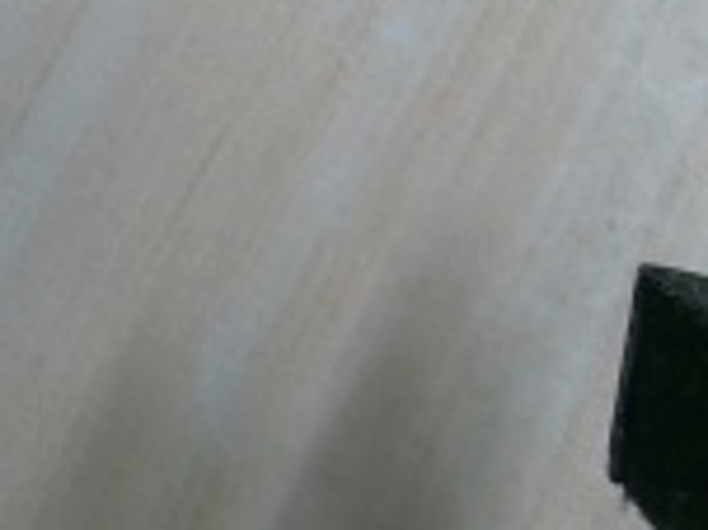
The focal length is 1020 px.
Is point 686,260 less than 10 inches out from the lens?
yep
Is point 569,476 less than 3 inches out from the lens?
nope
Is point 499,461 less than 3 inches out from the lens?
nope
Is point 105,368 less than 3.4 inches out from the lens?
nope
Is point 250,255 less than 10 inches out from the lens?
yep
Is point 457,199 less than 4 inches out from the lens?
nope
